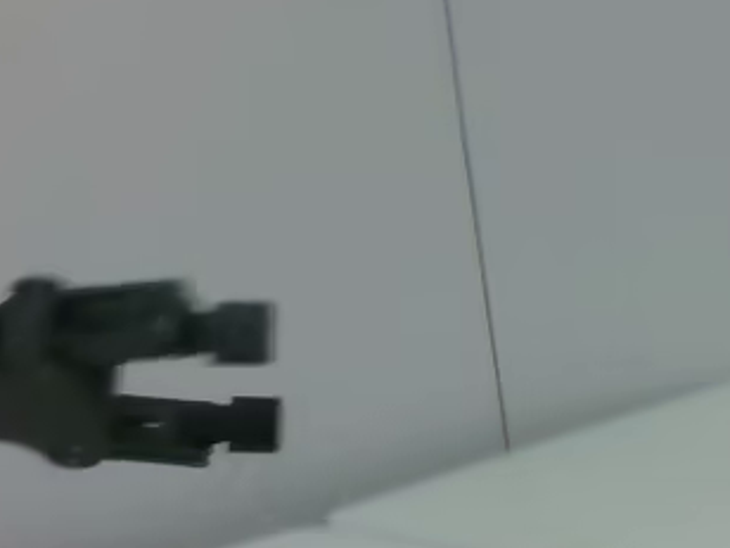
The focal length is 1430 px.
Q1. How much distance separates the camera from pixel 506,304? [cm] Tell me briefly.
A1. 98.7 centimeters, roughly.

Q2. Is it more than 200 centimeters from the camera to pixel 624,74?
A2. nope

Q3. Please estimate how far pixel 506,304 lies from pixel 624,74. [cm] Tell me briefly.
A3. I get 19.4 centimeters.

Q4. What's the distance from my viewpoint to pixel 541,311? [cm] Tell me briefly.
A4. About 100.2 centimeters from the camera.

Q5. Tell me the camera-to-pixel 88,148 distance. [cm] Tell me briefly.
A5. Somewhere near 83.9 centimeters.

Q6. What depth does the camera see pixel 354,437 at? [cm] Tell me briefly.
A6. Looks like 92.9 centimeters.

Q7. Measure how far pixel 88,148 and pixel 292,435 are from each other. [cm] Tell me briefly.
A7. They're about 21.7 centimeters apart.

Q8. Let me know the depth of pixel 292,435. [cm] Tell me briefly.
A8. The camera is 90.6 centimeters from pixel 292,435.

